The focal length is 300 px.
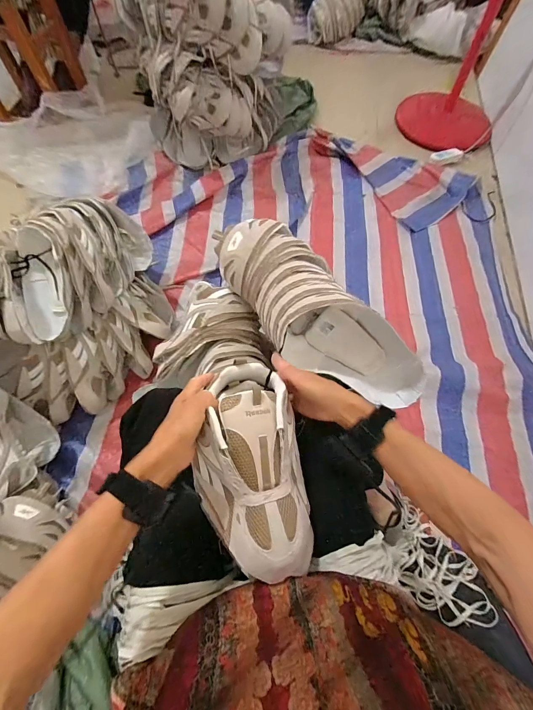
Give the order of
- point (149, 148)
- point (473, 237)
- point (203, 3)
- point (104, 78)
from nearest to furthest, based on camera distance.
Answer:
1. point (203, 3)
2. point (473, 237)
3. point (149, 148)
4. point (104, 78)

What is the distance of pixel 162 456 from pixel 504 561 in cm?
32.1

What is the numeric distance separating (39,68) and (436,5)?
1743 millimetres

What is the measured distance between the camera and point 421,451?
330 mm

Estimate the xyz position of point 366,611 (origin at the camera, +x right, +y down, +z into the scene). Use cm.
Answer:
(10.0, 25.9, 30.3)

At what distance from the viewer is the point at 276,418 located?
37.6 cm

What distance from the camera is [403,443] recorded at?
337 millimetres

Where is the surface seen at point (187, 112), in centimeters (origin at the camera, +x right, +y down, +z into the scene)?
(-25.0, -77.4, 95.9)

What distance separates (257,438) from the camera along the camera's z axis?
1.174 ft

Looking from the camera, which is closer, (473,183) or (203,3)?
(203,3)

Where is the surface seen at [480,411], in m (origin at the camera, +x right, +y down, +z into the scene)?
(0.553, 0.146, 0.779)

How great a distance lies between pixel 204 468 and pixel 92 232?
0.600 meters

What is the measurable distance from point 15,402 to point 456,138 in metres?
1.713

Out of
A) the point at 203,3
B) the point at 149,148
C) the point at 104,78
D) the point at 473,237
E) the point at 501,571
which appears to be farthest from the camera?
the point at 104,78

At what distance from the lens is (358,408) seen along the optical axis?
1.209 feet

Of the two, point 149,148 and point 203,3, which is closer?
point 203,3

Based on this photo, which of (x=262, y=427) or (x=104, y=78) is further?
(x=104, y=78)

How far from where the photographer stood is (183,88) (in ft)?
2.995

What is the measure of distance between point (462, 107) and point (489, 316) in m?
0.890

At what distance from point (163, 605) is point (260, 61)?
1285 mm

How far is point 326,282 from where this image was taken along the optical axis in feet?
1.627

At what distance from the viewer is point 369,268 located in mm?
960

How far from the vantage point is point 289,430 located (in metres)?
0.396
